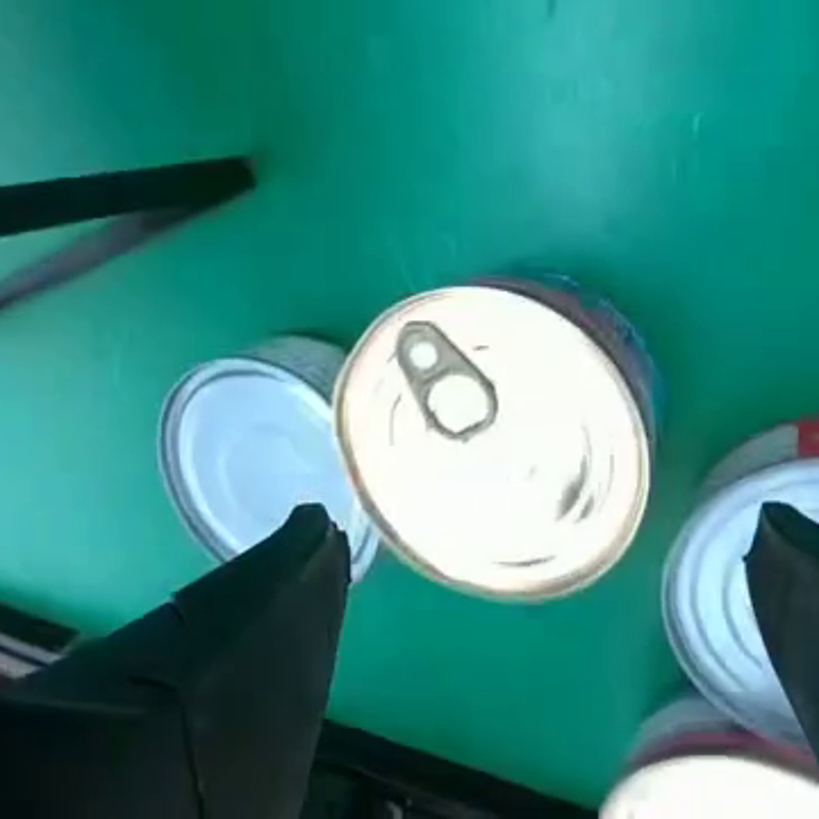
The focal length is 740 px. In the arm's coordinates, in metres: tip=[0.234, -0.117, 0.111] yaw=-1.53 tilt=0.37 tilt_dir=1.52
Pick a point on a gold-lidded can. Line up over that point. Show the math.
Gold-lidded can: at (494, 440)
Where the gripper would land: (635, 406)
Error right in the image ≈ -0.037 m
Error up in the image ≈ -0.015 m
Image right, in the arm's axes = (cos(yaw), sin(yaw)) = (cos(-1.53), sin(-1.53)) = (0.041, -0.999)
Image up, in the arm's axes = (-sin(yaw), cos(yaw)) = (0.999, 0.041)
Move = error right × image right + error up × image up = -0.037 × (0.041, -0.999) + (-0.015) × (0.999, 0.041) = (-0.017, 0.036) m
New position = tip + move = (0.234, -0.117) + (-0.017, 0.036) = (0.217, -0.081) m
Length of the move = √((-0.017)² + 0.036²) = 0.040 m
Already lined up (within 0.02 m)? 0.040 ≥ 0.02, so no
